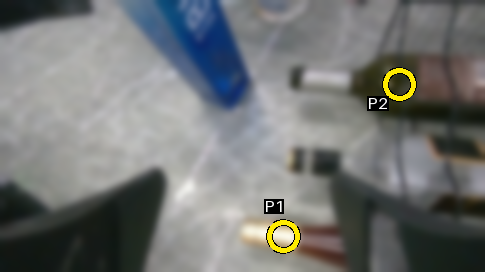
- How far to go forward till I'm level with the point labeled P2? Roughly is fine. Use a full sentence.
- The fingertips would draw even with the point labeled P2 after a forward move of 16 cm.
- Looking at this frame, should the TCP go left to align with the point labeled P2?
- nope
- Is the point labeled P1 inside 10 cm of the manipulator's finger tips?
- nope
